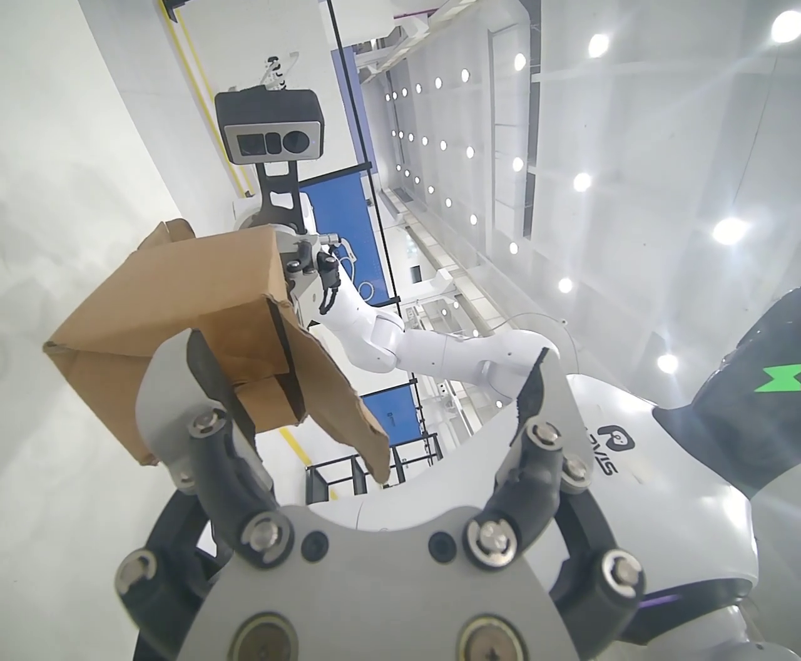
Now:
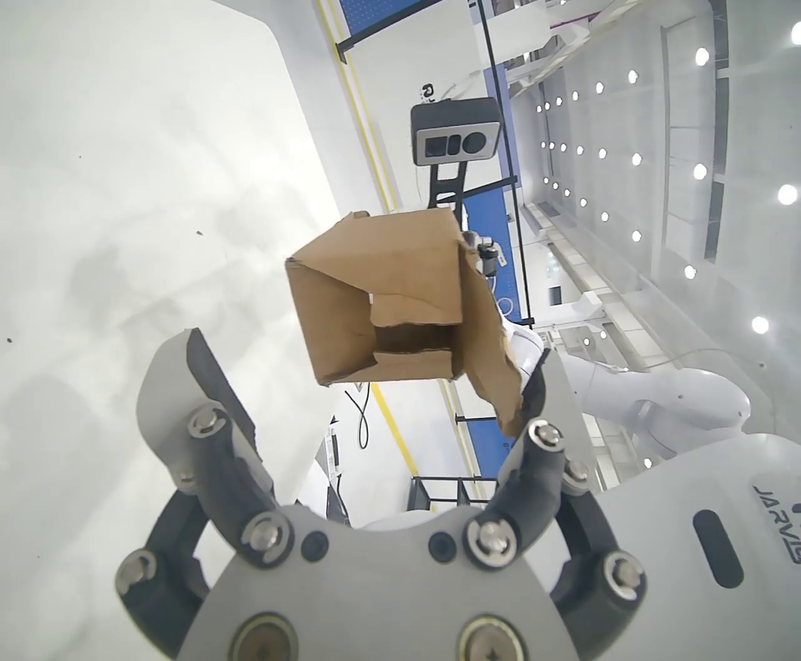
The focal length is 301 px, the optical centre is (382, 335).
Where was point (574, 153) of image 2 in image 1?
[420, 143]
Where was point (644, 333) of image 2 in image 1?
[485, 300]
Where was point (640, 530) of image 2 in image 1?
[491, 474]
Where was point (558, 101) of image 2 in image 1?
[404, 92]
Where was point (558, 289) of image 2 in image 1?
[418, 268]
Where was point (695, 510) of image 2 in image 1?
hidden
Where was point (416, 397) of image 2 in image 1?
hidden
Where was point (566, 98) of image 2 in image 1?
[411, 90]
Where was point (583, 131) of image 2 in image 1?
[426, 123]
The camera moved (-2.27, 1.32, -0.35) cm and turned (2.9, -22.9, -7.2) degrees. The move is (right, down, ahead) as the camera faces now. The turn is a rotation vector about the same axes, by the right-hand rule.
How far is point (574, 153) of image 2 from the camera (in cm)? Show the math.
In image 1: (420, 143)
Lens distortion: too large to triangulate
Depth by eye ≈ 587.5 cm
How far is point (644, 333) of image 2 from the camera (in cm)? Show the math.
In image 1: (485, 300)
Lens distortion: too large to triangulate
Depth by eye ≈ 470.4 cm
